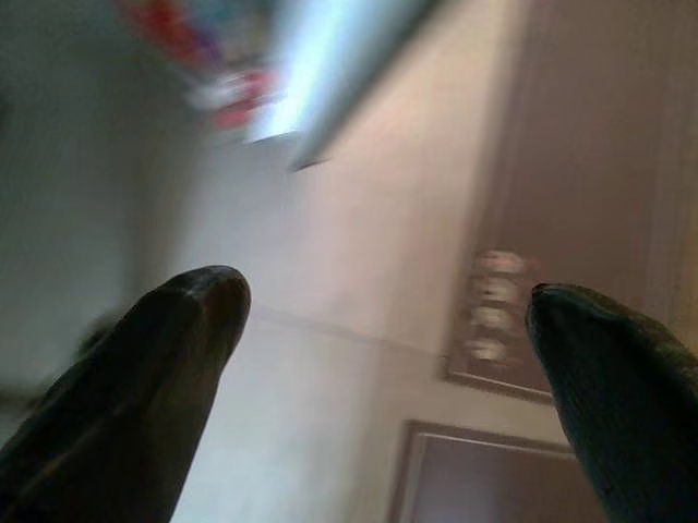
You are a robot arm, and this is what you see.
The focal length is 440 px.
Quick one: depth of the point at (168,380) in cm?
6.3
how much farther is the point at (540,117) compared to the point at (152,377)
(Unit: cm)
73.8
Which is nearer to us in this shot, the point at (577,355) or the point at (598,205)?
point at (577,355)
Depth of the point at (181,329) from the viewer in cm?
6.8
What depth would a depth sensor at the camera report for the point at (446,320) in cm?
70.8
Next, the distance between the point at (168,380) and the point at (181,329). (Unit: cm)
0.8
